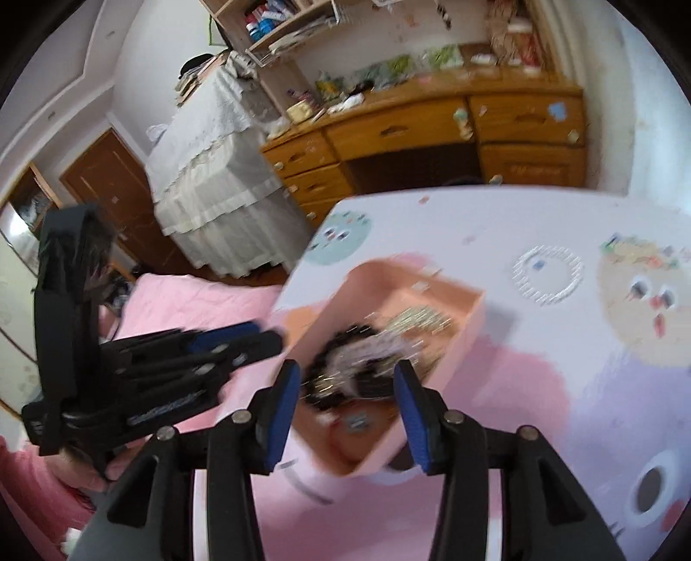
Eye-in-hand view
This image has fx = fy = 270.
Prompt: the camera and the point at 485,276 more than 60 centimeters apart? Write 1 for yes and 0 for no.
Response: 0

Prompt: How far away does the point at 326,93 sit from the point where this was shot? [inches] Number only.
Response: 40.2

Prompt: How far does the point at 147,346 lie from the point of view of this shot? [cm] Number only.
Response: 14.1

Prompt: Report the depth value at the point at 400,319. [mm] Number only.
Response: 241

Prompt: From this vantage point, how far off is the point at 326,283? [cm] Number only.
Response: 34.7

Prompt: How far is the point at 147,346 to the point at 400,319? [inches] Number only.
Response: 8.3

